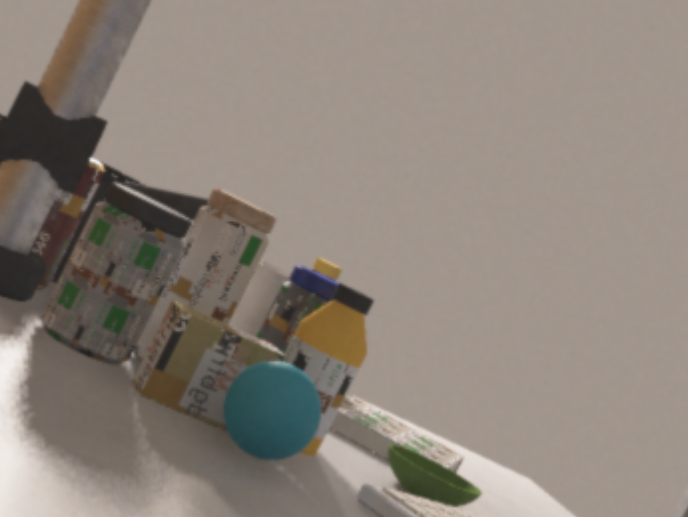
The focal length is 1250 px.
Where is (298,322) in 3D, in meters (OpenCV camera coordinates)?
(-0.037, 0.052, 1.011)

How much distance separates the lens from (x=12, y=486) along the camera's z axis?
53.4cm

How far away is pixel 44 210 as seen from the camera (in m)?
0.97

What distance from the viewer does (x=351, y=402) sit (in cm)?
123.2

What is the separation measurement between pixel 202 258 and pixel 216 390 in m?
0.13

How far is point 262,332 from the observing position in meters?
1.03

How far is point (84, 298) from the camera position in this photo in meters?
0.89

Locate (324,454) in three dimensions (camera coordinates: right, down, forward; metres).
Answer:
(-0.016, 0.154, 0.989)

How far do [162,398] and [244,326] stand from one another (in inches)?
8.48

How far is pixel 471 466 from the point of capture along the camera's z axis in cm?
136.3

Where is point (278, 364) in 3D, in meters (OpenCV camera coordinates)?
(-0.044, 0.071, 0.840)

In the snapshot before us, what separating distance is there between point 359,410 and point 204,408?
0.35m

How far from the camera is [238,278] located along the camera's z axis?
0.97 meters

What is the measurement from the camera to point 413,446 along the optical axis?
1.15 metres

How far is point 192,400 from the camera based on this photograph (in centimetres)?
86.8
